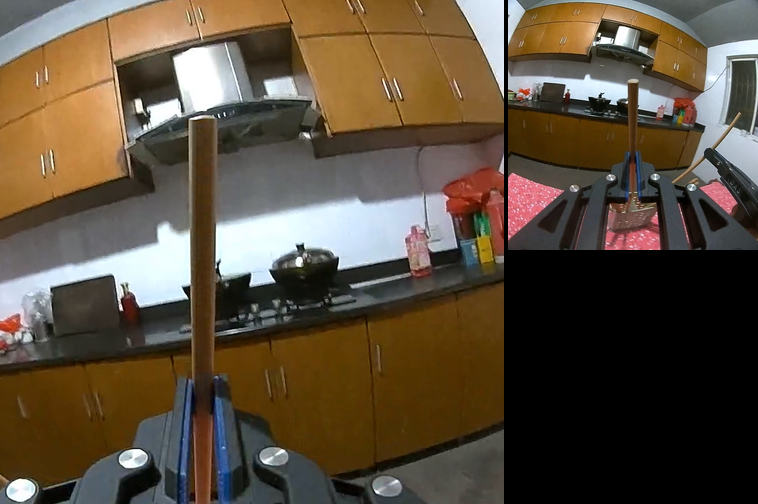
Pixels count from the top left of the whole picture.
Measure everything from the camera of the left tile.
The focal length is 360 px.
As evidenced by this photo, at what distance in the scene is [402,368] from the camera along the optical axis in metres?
1.314

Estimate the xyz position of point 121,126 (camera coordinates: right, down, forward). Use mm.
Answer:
(-589, -604, 1570)

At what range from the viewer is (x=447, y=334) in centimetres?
131.5

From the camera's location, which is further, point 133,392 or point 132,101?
point 132,101

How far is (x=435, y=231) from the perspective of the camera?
1.892 meters

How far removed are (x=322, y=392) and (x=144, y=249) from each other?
1.193 meters

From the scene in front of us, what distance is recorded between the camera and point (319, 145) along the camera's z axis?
5.889 feet

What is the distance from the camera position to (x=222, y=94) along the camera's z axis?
1.632m

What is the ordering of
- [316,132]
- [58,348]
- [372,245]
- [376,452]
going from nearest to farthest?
1. [376,452]
2. [58,348]
3. [316,132]
4. [372,245]

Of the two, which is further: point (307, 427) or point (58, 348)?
point (58, 348)

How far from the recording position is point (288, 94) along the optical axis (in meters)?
1.945

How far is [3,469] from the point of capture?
1.316 m

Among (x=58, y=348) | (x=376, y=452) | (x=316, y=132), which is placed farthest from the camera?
(x=316, y=132)

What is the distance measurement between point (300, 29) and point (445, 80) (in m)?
0.777

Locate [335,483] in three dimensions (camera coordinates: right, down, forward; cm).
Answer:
(2.0, 5.0, 6.8)

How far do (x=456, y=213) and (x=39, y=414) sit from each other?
2.348 m

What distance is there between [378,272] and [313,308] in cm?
63.5

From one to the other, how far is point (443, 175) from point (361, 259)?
73.6 cm

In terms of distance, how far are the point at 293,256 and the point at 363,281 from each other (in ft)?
1.684

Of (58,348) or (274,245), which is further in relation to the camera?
(274,245)

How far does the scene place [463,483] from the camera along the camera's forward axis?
105.9 cm

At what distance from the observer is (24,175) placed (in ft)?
5.167

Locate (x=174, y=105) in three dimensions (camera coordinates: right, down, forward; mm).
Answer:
(-419, -848, 1939)
